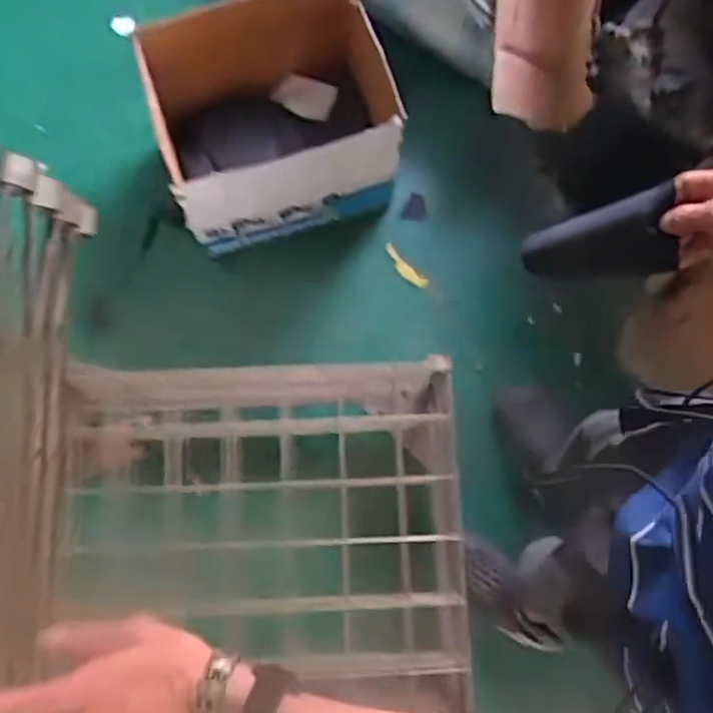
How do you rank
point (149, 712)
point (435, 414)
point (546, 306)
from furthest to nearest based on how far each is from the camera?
point (546, 306) → point (435, 414) → point (149, 712)

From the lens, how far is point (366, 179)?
1.429 m

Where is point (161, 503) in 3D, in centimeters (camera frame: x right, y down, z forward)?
(-34.6, 26.1, 123.7)

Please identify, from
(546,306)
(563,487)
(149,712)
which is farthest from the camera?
(546,306)

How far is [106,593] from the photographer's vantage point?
114.6cm

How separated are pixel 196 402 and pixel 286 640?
474 mm

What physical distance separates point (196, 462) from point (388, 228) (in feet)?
2.221

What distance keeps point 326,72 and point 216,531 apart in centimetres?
101.8

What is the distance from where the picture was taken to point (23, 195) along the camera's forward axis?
0.498 meters

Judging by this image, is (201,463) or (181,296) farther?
(181,296)

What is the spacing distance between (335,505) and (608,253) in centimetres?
79.4

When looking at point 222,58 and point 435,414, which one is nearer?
point 435,414

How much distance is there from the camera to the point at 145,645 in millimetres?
457

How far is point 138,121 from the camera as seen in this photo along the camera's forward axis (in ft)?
5.429

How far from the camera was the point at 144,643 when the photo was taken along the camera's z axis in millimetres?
458

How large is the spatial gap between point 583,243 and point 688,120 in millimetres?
678

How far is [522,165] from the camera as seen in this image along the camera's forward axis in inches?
68.40

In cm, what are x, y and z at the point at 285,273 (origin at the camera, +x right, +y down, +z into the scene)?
(-17.0, -19.9, 167.6)

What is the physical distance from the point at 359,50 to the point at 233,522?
3.382ft

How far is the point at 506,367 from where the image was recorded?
60.32 inches

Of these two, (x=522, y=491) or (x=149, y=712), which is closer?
(x=149, y=712)

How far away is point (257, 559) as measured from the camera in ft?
4.113

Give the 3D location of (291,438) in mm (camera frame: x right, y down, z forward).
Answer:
(-128, 162, 1382)
